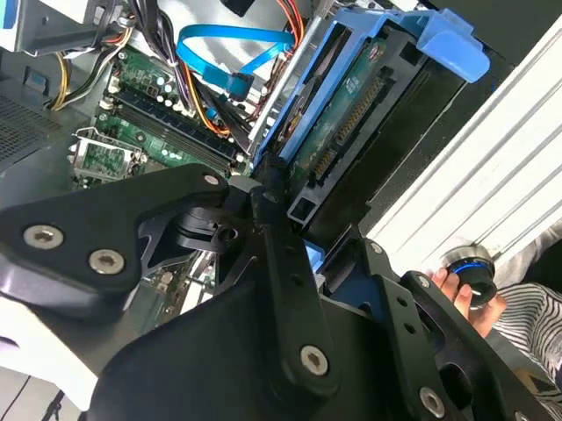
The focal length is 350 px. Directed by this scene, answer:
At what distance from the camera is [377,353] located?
0.261 feet

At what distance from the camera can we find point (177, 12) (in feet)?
1.10

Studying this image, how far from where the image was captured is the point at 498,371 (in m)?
0.09

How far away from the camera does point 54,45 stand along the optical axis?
232mm

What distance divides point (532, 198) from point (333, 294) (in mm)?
413

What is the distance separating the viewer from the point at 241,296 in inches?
3.10

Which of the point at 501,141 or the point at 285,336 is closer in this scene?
the point at 285,336

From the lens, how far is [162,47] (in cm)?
28.1

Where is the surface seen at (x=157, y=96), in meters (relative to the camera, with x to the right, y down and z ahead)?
(-0.123, -0.115, 0.352)

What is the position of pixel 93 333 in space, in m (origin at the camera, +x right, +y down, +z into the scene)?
(-0.034, 0.023, 0.064)

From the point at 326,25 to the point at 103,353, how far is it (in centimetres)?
20.3

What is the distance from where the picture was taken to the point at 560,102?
1.175ft

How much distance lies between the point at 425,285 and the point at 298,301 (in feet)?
0.20

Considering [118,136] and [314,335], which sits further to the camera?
[118,136]

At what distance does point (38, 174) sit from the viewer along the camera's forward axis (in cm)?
32.9

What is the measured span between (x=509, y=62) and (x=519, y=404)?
0.17 meters

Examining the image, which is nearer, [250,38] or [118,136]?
[250,38]

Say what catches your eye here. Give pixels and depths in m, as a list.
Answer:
- disk (342, 118): 0.119 m
